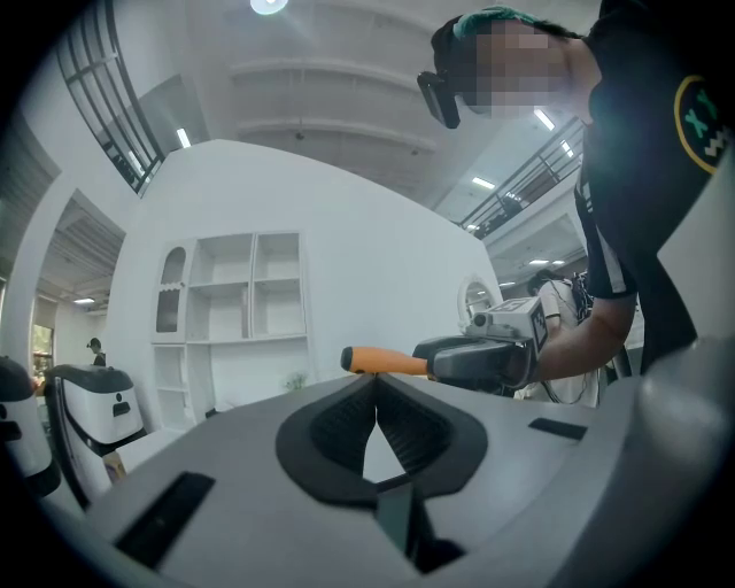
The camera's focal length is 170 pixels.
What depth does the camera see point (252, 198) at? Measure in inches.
approximately 47.9 in

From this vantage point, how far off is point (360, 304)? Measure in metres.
approximately 1.213 m

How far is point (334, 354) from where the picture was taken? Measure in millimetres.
approximately 1060 mm

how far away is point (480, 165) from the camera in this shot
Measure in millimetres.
approximately 4209 mm

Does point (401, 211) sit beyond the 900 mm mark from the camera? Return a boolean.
true

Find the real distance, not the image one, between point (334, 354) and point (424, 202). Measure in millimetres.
approximately 6422 mm

